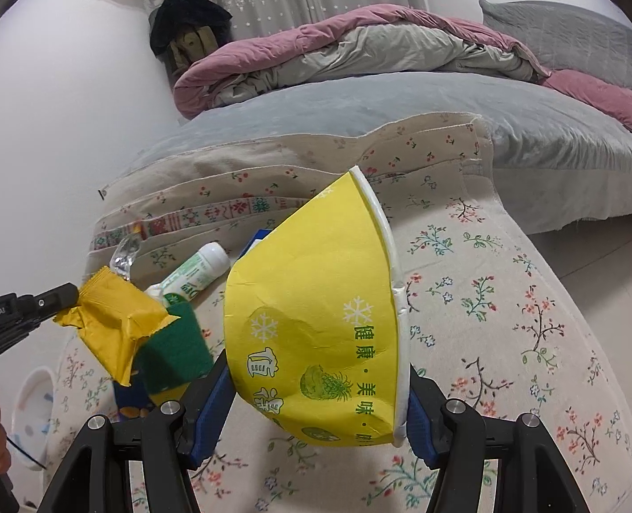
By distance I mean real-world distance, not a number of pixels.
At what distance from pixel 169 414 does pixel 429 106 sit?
468 millimetres

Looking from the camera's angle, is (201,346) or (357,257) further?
(201,346)

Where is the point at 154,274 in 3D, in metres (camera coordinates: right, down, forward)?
(-0.200, 0.019, 0.299)

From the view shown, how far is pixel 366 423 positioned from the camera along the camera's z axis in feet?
0.265

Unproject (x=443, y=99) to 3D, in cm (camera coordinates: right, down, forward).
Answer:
(22.4, -28.5, 39.3)

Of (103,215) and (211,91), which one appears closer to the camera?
(103,215)

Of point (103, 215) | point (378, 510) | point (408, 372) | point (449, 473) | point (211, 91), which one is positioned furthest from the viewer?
point (211, 91)

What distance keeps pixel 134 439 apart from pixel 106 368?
0.089 metres

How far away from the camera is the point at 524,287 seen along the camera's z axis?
20.1 cm

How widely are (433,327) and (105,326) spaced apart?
0.780 ft

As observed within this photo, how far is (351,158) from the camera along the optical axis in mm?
262

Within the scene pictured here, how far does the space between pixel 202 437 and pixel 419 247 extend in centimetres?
25.0

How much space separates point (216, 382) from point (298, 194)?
0.778 ft

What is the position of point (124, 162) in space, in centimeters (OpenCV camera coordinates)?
(-102.4, -53.7, 115.5)

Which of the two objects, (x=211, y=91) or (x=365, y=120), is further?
(x=211, y=91)

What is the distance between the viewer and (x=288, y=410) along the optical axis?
0.089 meters

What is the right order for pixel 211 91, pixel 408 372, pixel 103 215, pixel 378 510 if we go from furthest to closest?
pixel 211 91, pixel 103 215, pixel 378 510, pixel 408 372

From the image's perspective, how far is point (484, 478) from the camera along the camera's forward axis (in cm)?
10.5

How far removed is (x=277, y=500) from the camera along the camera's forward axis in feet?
0.403

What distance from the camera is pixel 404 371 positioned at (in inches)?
3.22

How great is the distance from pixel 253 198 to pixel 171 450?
26.9cm

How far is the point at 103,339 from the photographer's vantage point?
12.8 cm

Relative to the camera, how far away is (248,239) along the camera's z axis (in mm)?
311
